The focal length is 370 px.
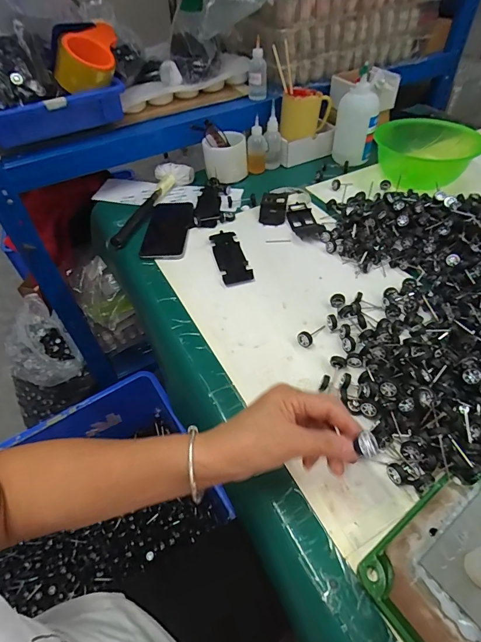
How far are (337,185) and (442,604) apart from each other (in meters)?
0.664

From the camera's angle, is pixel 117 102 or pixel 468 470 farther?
pixel 117 102

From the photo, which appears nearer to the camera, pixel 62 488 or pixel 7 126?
pixel 62 488

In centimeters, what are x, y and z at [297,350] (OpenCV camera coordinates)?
(7.4, 3.8, 46.9)

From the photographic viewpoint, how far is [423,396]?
367 millimetres

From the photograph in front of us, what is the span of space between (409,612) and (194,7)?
1.061 meters

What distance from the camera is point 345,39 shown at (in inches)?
32.33

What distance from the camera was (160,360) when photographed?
3.737 ft

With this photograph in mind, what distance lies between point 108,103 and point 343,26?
0.540 meters

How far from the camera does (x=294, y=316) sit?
1.660 feet

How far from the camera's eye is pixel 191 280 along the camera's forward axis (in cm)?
56.8

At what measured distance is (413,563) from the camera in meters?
0.287

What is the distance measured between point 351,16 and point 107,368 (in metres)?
1.088

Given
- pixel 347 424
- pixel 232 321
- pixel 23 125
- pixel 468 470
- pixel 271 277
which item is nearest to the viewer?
pixel 347 424

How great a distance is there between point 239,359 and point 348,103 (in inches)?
23.38

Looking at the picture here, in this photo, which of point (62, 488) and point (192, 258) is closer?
point (62, 488)

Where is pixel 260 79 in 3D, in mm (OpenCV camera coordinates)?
(42, -503, 766)

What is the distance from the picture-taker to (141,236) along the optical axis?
2.106ft

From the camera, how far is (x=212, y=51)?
0.787 m

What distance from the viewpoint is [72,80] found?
668 mm

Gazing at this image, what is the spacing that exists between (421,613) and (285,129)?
2.590 ft

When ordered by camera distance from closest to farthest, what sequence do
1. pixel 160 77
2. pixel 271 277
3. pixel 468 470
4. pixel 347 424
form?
pixel 347 424, pixel 468 470, pixel 271 277, pixel 160 77

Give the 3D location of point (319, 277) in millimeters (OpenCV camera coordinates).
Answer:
(120, -66, 560)
